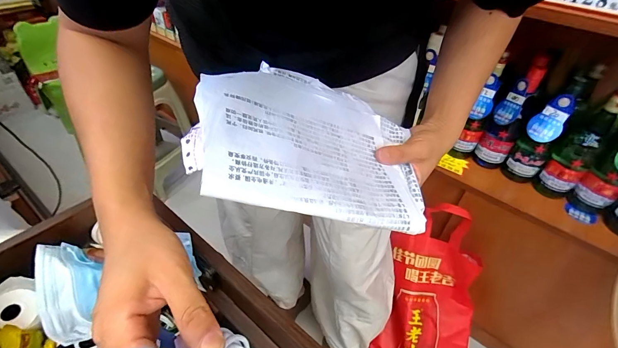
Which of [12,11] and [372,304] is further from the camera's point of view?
[12,11]

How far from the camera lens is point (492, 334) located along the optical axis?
1019 mm

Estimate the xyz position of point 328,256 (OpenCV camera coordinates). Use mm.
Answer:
(39, 162, 620)

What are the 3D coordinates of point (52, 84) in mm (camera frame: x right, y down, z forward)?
(-1193, -417, 1463)

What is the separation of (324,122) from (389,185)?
0.093m

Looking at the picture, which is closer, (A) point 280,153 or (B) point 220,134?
(B) point 220,134

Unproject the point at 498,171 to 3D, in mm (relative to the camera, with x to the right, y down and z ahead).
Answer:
(448, -6, 746)

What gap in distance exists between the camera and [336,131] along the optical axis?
0.325 meters

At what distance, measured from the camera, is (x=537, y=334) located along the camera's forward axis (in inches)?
35.37

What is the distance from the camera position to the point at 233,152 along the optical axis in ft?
0.759

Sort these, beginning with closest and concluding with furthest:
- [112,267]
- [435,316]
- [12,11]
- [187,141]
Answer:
[112,267], [187,141], [435,316], [12,11]

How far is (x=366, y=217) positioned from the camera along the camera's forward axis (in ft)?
0.901

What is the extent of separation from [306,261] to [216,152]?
0.756 meters

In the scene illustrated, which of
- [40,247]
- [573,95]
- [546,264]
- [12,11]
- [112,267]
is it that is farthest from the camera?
[12,11]

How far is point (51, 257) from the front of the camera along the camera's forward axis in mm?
357

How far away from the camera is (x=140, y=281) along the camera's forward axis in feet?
0.658

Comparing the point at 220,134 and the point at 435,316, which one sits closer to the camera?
the point at 220,134

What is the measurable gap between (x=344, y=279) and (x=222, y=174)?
1.517ft

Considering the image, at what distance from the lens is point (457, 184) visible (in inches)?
29.42

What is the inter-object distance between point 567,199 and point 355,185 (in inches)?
25.51

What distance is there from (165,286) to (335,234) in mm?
412

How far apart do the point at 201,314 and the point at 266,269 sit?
0.582 metres

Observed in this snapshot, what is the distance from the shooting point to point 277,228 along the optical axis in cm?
71.6
